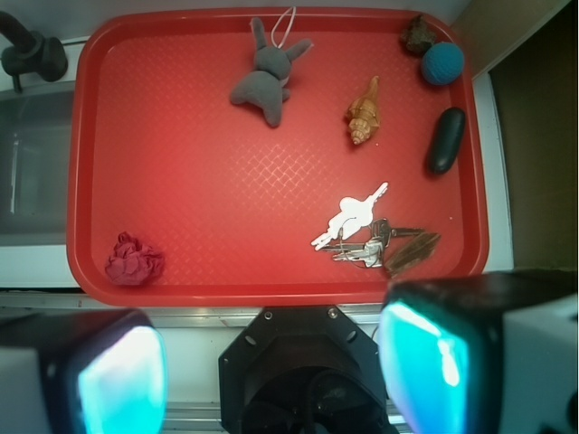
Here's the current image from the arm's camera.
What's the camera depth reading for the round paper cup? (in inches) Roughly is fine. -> I can't find the round paper cup in this picture.
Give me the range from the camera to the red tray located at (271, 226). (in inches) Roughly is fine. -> 12 inches
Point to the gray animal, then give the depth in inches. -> (266, 74), 11 inches
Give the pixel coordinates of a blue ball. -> (441, 63)
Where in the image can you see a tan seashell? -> (364, 111)
